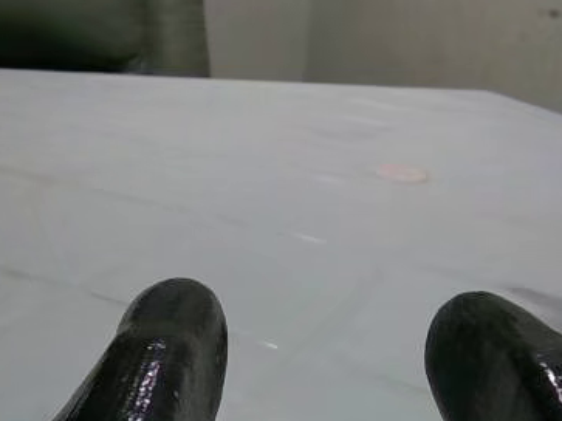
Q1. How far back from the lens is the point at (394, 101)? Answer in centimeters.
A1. 80.7

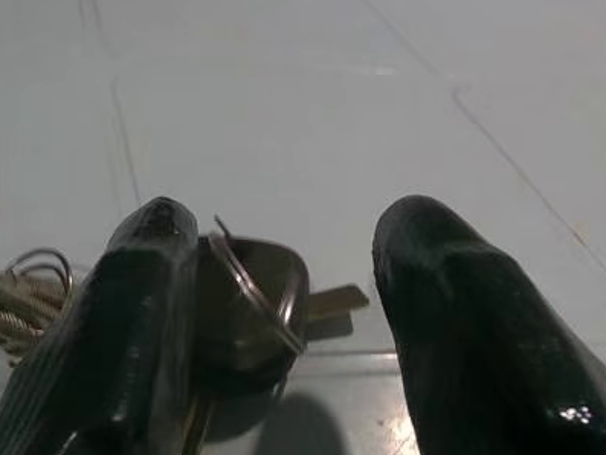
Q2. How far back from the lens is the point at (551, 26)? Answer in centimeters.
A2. 26.9

